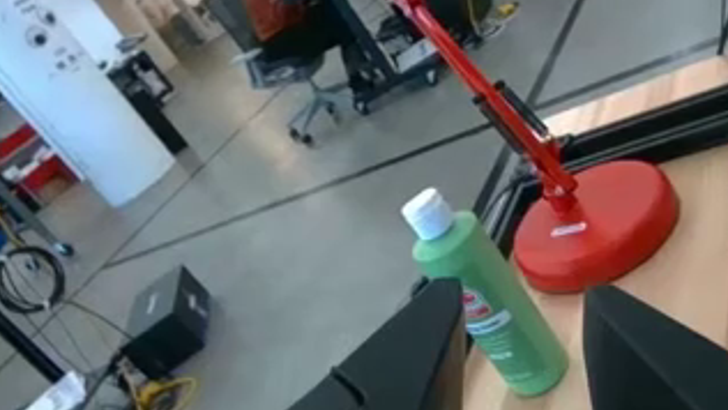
- Which of these two is further from the camera: the spot at [464, 118], the spot at [385, 116]?
= spot at [385, 116]
- Work out how far the spot at [378, 300] is from the camera's viewpoint. In m, please. Round it. Number only.
= 2.6
- Estimate the distance from the camera to the spot at [160, 293]. In m, please. Round it. Number only.
= 3.4
- Is the spot at [176, 272] at less than 5 meters from the camera?
= yes
- Is it the spot at [480, 5] or the spot at [459, 164] that's closer to the camera?
= spot at [459, 164]
- I need the actual distance from the spot at [385, 116] to the spot at [176, 272], not the on-screen one. In m, please. Round it. Number only.
= 1.5
